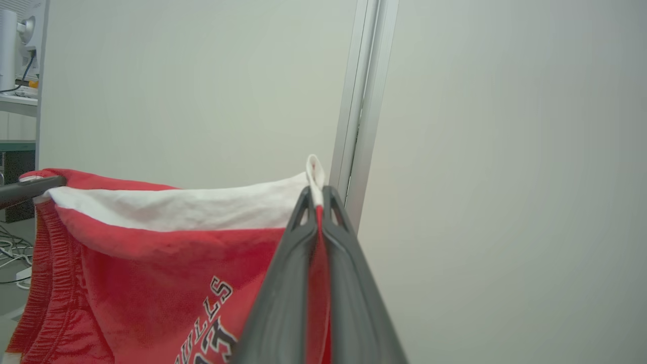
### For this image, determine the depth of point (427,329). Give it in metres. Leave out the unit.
0.426

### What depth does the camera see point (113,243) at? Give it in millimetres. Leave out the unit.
165

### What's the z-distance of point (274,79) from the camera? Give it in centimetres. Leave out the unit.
46.1

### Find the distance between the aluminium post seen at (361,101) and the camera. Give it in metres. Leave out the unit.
0.422

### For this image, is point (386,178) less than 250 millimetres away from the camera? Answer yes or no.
No.

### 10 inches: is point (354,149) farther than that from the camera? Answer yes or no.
Yes.

